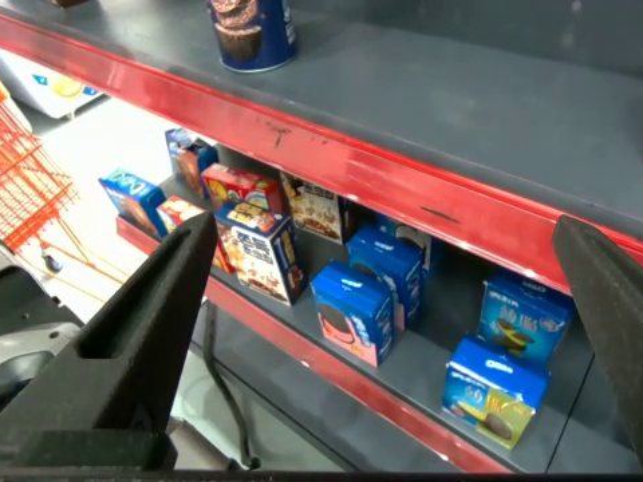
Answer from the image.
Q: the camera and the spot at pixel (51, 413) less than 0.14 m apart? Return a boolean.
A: true
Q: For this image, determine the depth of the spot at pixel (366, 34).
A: 39.0 cm
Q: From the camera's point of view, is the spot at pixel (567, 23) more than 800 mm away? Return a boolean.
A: false
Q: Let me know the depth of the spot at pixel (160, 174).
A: 104.5 cm
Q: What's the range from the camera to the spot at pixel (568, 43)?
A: 33.1 cm
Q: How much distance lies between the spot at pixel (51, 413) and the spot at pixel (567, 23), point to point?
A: 43.1 cm
